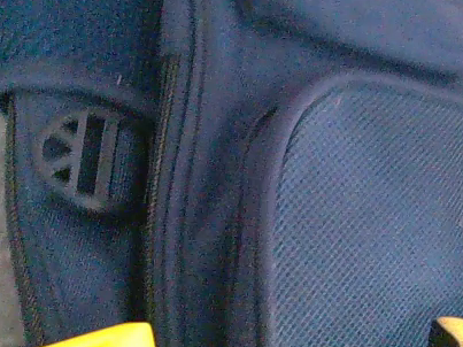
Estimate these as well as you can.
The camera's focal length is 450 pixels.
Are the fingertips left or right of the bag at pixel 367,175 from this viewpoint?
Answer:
left
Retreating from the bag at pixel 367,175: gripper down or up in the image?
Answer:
down
